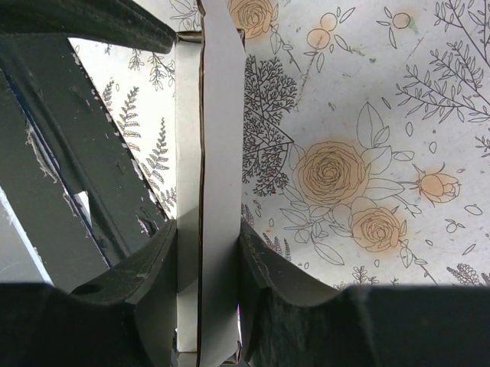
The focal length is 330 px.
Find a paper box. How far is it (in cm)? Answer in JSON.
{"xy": [210, 50], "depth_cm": 10.9}
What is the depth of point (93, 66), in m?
0.235
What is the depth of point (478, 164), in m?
0.172
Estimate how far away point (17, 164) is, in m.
0.264
